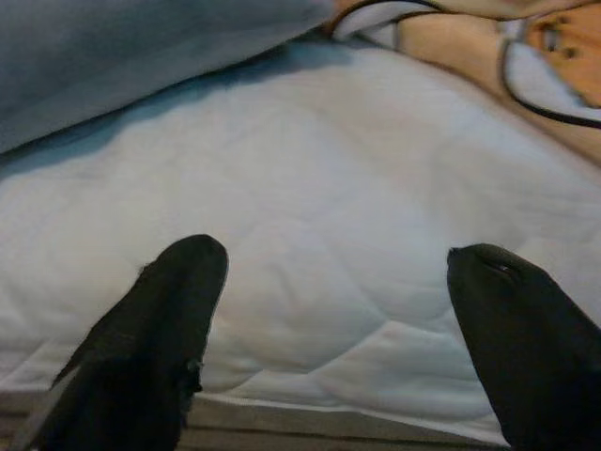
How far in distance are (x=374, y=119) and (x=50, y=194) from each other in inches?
11.70

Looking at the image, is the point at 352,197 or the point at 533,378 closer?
the point at 533,378

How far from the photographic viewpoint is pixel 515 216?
263mm

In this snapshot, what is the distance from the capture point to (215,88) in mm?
394

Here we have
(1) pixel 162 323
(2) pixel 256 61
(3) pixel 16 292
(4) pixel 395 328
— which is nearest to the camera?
(1) pixel 162 323

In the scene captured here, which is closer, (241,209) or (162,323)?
(162,323)

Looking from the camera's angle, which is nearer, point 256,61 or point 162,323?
point 162,323

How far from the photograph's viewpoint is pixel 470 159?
0.953ft

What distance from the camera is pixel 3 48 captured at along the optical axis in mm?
304

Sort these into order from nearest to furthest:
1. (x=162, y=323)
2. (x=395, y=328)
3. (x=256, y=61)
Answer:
(x=162, y=323) → (x=395, y=328) → (x=256, y=61)

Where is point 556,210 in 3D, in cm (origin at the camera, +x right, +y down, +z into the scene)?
(16.9, -1.2, 26.0)

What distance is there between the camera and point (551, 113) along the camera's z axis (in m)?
0.274

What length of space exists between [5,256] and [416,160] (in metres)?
0.347

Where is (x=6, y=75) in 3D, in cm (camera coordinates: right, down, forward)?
(-24.4, -12.4, 31.0)

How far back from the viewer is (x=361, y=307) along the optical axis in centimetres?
26.3

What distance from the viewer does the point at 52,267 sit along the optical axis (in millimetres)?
309

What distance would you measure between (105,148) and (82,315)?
0.530ft

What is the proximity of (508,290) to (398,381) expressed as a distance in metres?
0.223

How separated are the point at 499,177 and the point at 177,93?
1.036 ft

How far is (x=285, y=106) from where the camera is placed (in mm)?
361

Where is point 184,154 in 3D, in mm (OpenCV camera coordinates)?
(-109, -66, 344)

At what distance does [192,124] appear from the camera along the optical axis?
1.201 feet

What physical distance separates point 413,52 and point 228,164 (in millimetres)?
206
